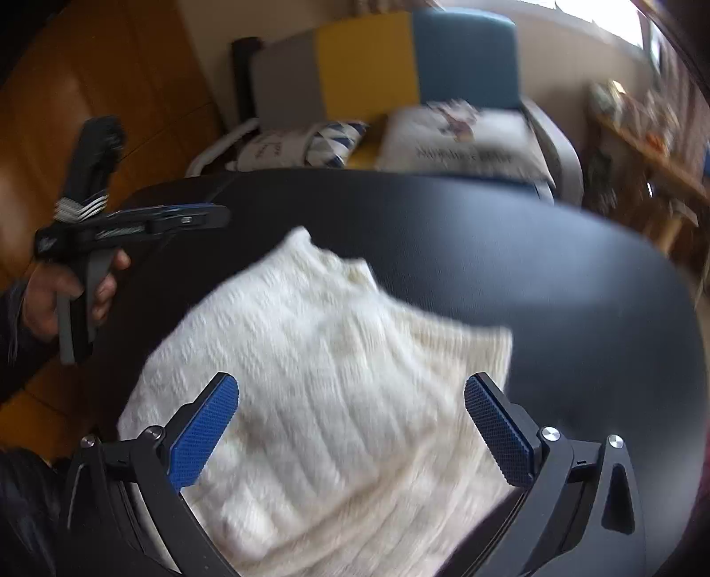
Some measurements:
camera-nearest of the spot at pixel (421, 169) and the spot at pixel (559, 209): the spot at pixel (559, 209)
camera-nearest of the spot at pixel (262, 94) and the spot at pixel (372, 217): the spot at pixel (372, 217)
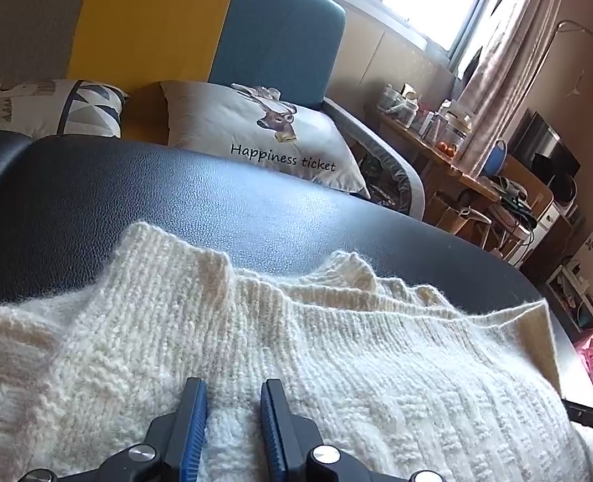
camera-nearest of the spot at pixel (82, 125) and the spot at pixel (231, 478): the spot at pixel (231, 478)
camera-nearest of the spot at pixel (453, 54) and the spot at pixel (312, 406): the spot at pixel (312, 406)
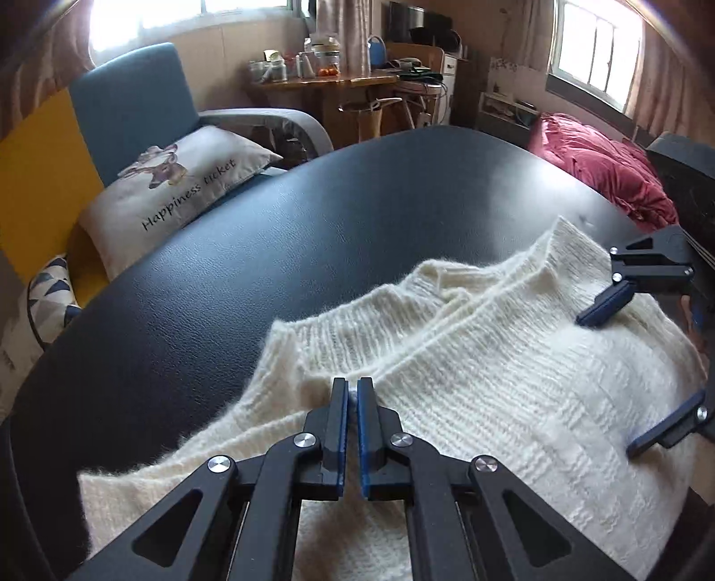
camera-nearest of the spot at pixel (570, 383) and the spot at pixel (374, 195): the spot at pixel (570, 383)
camera-nearest of the spot at pixel (208, 404) and the spot at pixel (210, 229): the spot at pixel (208, 404)
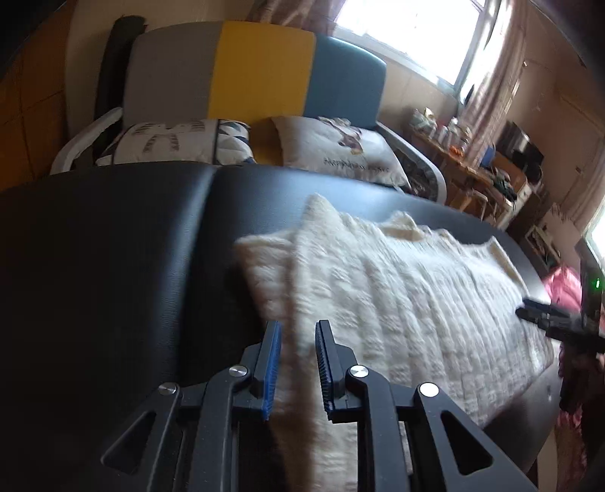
camera-nearest of the spot at pixel (342, 148) and the spot at pixel (204, 142): the spot at pixel (204, 142)
camera-nearest of the spot at pixel (147, 252) and the spot at pixel (211, 175): the spot at pixel (147, 252)
